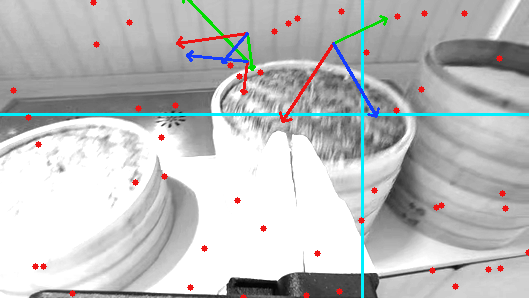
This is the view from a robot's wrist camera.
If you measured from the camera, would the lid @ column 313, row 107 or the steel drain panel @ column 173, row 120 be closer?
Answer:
the lid
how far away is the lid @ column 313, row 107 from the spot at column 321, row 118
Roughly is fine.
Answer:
approx. 24 millimetres
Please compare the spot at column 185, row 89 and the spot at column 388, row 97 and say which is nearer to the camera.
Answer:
the spot at column 388, row 97
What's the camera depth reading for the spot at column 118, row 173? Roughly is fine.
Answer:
approx. 404 millimetres
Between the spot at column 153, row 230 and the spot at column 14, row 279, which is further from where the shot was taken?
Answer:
the spot at column 153, row 230
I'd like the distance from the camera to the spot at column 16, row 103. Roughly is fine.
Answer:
approx. 798 millimetres
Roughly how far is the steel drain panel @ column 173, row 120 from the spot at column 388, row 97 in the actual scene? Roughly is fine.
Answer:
approx. 564 millimetres
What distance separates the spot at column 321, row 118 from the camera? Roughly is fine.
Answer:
approx. 353 millimetres
